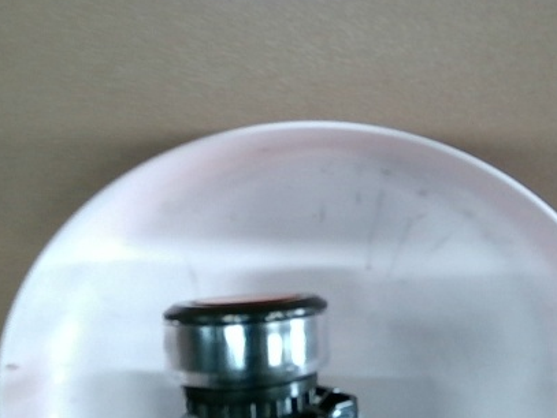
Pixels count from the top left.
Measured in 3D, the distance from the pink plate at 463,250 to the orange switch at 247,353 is 7 cm.
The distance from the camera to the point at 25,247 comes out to 17 cm.
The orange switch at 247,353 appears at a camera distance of 11 cm.
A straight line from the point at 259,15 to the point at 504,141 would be 8 cm long.
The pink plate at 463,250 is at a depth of 15 cm.
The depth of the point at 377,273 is 15 cm.
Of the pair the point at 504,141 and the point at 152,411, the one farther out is the point at 152,411.
